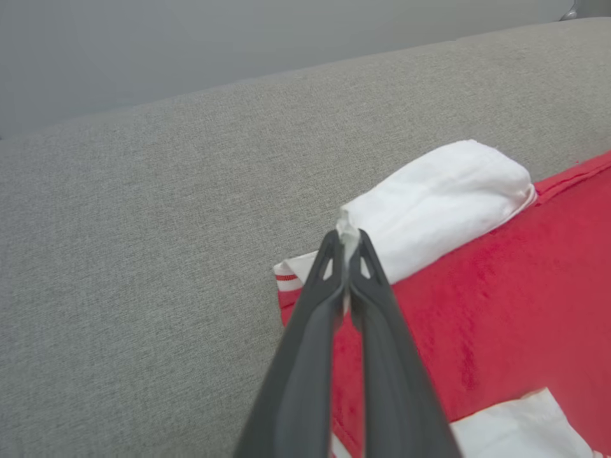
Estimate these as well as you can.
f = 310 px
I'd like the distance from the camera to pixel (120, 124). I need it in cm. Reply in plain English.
Pixel (120, 124) is at a depth of 28.1 cm.
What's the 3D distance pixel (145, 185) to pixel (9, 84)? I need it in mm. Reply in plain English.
distance from pixel (145, 185) to pixel (9, 84) is roughly 391 mm
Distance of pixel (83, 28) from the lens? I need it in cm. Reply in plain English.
Looking through the camera, pixel (83, 28) is about 40.5 cm away.
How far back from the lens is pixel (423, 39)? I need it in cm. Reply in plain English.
Pixel (423, 39) has a depth from the camera of 56.2 cm.
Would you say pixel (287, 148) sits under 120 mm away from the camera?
No.
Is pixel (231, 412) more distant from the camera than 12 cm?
Yes.
